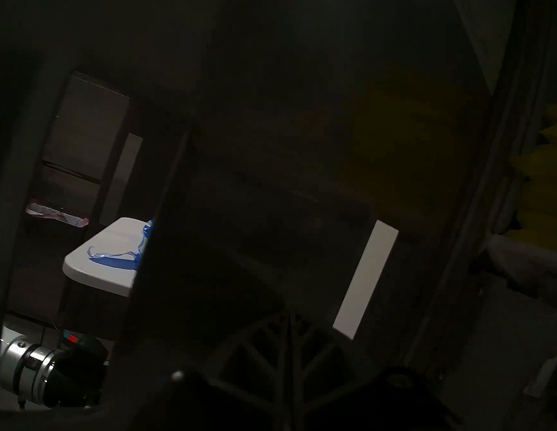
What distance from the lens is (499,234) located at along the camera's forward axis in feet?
0.688

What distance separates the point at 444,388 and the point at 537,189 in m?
0.159

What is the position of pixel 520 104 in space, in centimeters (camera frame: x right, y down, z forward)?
(18.7, -8.8, 21.4)

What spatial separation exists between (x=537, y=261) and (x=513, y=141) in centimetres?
9.4

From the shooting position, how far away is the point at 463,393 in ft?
0.625

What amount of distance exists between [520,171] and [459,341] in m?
0.134

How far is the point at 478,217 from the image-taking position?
0.716 feet

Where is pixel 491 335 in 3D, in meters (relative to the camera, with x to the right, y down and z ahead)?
(0.146, 0.081, 0.191)

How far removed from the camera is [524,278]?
0.608ft

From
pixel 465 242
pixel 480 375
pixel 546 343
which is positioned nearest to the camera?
pixel 546 343

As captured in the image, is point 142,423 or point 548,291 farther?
point 548,291

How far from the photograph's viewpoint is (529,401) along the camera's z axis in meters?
0.141

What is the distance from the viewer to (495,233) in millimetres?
209

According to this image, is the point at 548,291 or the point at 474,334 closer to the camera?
the point at 548,291

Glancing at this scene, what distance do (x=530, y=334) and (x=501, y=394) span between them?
0.140 ft

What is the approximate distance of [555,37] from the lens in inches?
8.05

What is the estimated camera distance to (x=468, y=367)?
196 millimetres

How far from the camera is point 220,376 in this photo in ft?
0.257

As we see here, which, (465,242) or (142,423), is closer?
(142,423)

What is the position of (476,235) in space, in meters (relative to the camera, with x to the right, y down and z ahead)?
(0.145, 0.014, 0.215)

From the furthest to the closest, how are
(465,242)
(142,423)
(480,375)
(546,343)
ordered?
(465,242), (480,375), (546,343), (142,423)

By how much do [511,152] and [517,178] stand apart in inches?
0.77

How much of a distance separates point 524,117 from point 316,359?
24.2 cm
